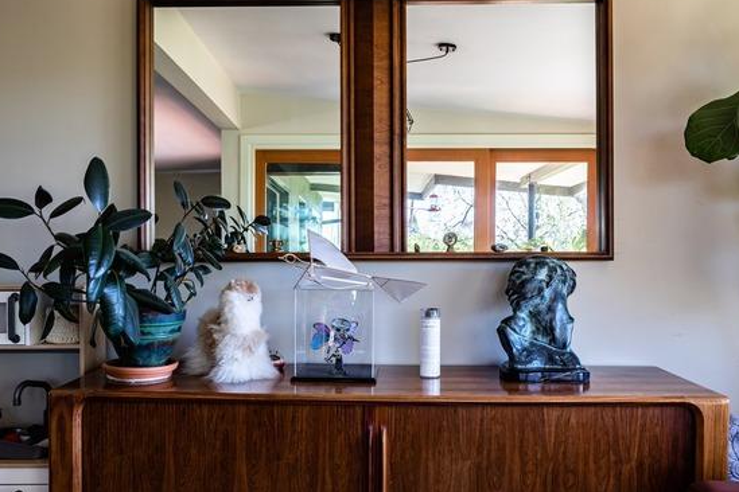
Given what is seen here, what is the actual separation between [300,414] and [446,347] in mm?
685

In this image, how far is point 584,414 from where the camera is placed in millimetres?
1578

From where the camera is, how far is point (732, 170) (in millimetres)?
2048

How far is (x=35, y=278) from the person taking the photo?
2.03m

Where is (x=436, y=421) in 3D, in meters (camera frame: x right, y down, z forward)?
(0.20, 0.52, 1.59)

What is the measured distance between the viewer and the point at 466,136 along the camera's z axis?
209 centimetres

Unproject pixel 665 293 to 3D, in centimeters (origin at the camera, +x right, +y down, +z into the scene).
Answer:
(111, 18, 204)

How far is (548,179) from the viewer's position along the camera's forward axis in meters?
2.08

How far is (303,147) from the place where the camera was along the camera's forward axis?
2.10m

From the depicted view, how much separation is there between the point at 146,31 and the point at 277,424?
5.02 feet

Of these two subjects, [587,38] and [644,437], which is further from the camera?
[587,38]

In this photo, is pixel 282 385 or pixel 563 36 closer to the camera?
pixel 282 385

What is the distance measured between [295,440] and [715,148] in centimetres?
162

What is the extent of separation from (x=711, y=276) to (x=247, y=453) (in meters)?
1.78

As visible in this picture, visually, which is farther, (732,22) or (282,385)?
(732,22)

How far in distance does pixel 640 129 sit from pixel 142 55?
1878mm

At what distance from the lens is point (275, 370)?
1.81 metres

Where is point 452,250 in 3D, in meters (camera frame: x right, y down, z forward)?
(0.32, 0.02, 2.08)

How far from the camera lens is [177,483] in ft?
5.26

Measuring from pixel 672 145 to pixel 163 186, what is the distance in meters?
1.91

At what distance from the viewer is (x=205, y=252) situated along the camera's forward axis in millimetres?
1885
